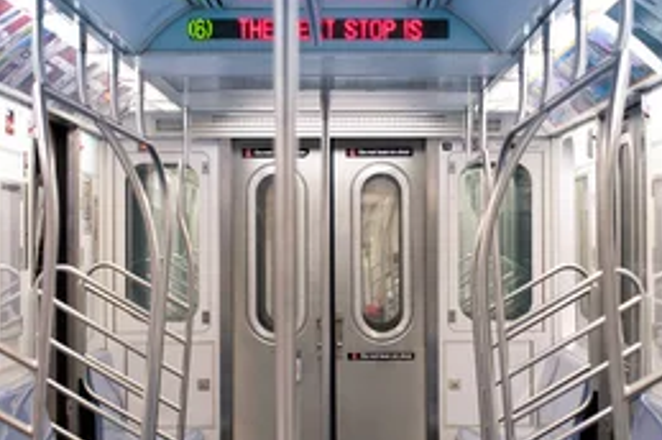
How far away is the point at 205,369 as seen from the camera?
25.4 feet

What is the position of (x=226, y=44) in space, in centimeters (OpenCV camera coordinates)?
(-42, -71, 485)

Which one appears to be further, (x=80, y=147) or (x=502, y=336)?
(x=80, y=147)

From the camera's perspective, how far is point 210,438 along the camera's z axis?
304 inches

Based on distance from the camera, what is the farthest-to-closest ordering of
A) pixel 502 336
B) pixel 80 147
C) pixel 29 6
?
1. pixel 80 147
2. pixel 29 6
3. pixel 502 336

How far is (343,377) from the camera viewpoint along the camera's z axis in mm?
7853

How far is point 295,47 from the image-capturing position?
1916 mm

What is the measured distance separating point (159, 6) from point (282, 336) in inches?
125

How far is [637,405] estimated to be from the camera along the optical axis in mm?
5354

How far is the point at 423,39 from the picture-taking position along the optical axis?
4.79 meters

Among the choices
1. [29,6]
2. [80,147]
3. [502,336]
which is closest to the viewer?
[502,336]

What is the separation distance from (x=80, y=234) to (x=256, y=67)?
2.27 metres

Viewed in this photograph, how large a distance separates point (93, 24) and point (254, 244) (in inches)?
142

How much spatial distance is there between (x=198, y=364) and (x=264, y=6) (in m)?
3.41

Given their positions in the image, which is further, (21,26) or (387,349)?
(387,349)

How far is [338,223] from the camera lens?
310 inches

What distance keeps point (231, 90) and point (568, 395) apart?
2.78m

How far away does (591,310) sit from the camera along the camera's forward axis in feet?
21.4

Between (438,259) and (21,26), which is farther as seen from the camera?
(438,259)

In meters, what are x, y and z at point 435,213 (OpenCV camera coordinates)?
(0.69, -0.04, 7.70)

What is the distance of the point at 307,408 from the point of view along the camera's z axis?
25.4ft

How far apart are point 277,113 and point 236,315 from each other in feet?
20.0

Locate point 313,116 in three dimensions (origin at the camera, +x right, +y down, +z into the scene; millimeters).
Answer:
(-113, -683, 7812)
